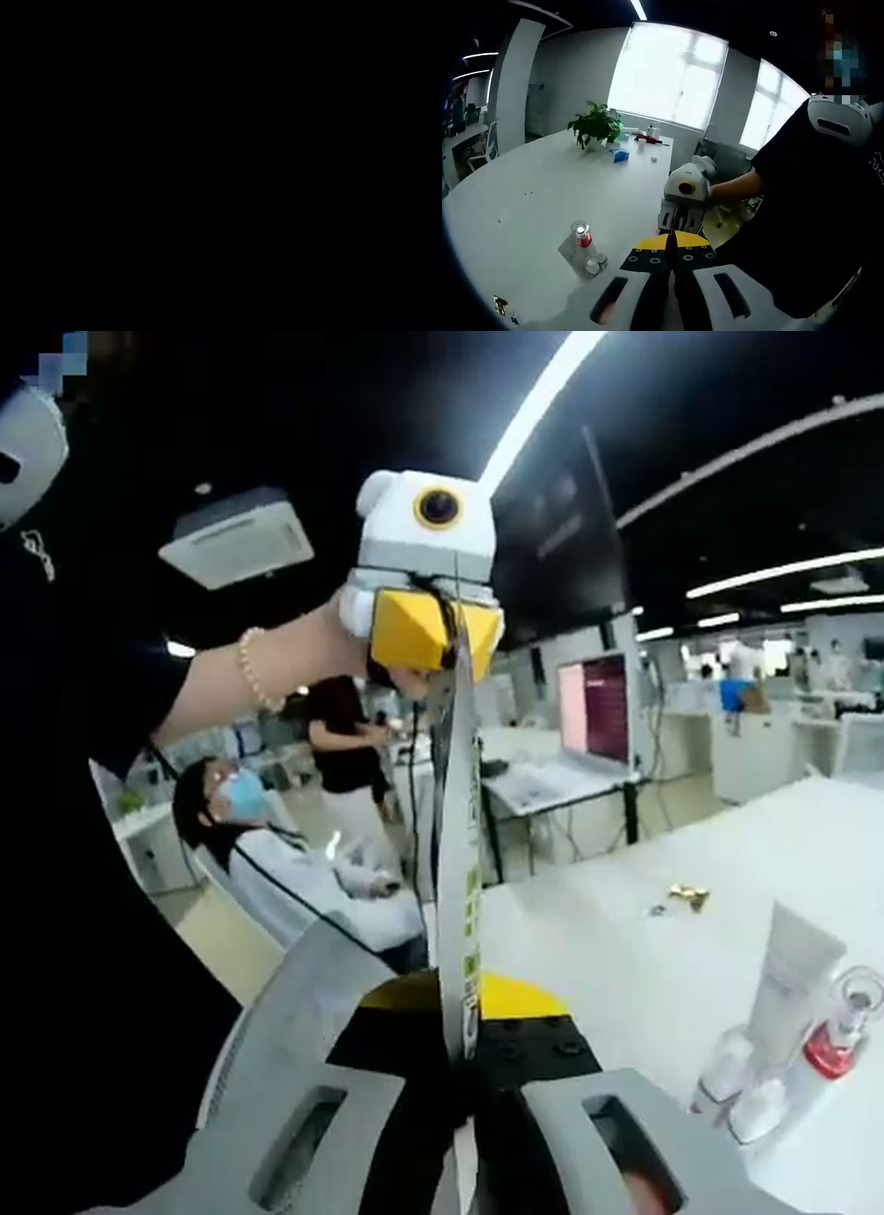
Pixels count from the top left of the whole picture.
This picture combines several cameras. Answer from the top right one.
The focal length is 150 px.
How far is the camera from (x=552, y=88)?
209.3 cm

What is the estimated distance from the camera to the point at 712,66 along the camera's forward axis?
199.9cm

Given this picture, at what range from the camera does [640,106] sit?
2.36m

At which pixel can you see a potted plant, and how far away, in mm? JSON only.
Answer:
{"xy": [595, 124], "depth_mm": 890}

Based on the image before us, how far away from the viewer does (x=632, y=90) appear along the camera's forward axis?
2.25 m

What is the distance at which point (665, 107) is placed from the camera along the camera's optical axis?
2.35 m

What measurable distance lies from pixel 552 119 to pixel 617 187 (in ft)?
9.78

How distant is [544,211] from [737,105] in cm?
278.8

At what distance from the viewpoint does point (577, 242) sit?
0.23 meters

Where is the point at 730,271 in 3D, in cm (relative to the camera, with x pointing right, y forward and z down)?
(3.0, 5.0, 5.0)

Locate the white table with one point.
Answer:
(511, 200)

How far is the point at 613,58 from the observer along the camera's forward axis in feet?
6.48

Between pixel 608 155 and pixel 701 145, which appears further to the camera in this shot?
pixel 701 145

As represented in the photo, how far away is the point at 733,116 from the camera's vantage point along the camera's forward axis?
7.466 feet

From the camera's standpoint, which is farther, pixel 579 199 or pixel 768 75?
pixel 768 75

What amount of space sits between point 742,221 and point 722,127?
1.63 metres

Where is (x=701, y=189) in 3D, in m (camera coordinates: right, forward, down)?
(0.056, 0.229, 0.040)

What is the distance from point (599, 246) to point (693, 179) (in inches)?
14.91

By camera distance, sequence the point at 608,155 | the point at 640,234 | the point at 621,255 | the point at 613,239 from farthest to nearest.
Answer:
the point at 608,155, the point at 640,234, the point at 613,239, the point at 621,255
